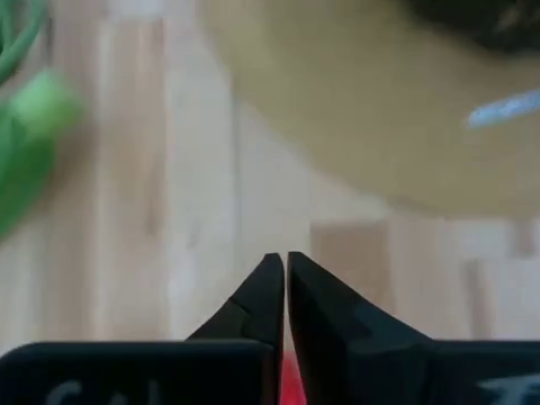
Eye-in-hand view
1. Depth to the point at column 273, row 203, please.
It's about 0.22 metres away.
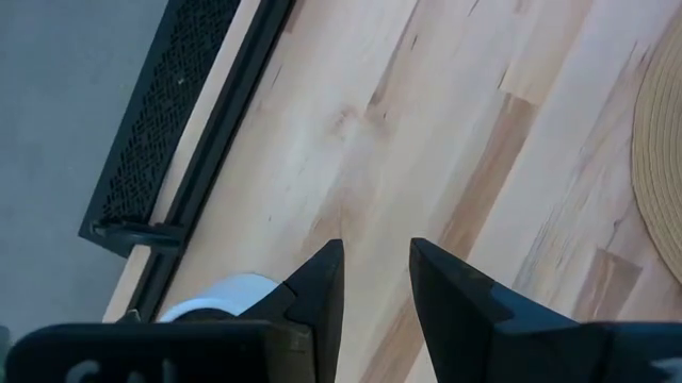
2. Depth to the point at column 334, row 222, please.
It's about 0.31 metres away.
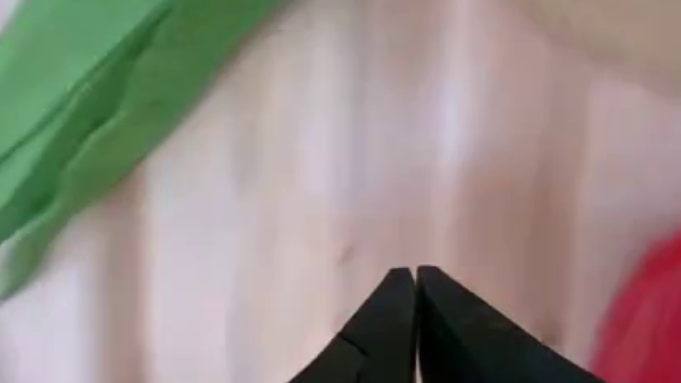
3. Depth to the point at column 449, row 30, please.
It's about 0.18 metres away.
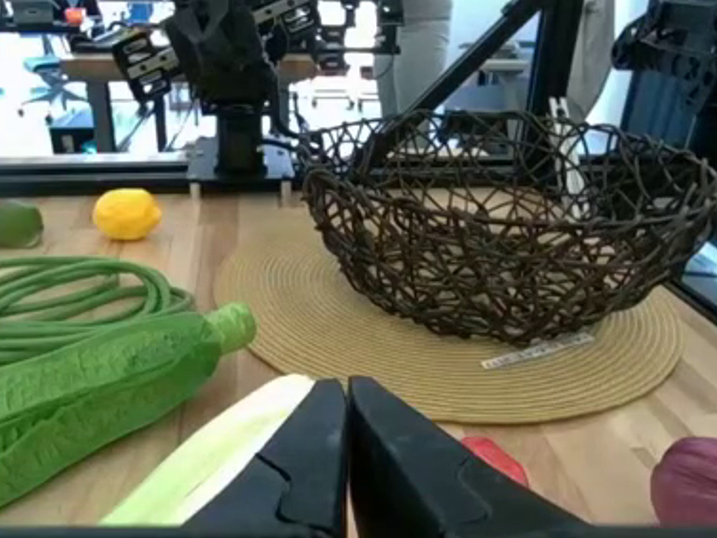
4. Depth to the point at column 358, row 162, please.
It's about 0.75 metres away.
